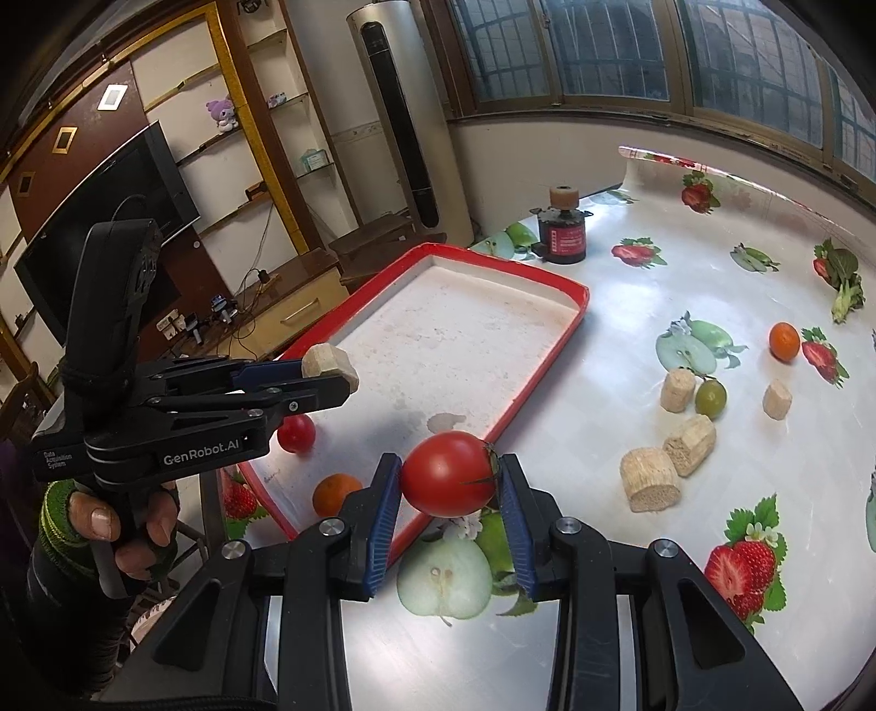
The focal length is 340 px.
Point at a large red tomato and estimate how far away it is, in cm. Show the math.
Location: (448, 473)
Edges: (401, 471), (497, 477)
Apparent span = √((497 − 401)² + (477 − 471)²) = 96 px
Actual span ≈ 3.3 cm
Distance from the camera = focal length × actual span / apparent span = 340 × 3.3 / 96 = 11.7 cm
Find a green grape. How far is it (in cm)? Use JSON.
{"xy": [710, 397], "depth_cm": 18.4}
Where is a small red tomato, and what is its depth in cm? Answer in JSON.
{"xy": [296, 432], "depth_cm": 23.5}
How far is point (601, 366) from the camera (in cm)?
25.3
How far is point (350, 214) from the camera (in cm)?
185.7
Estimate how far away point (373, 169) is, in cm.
183.7
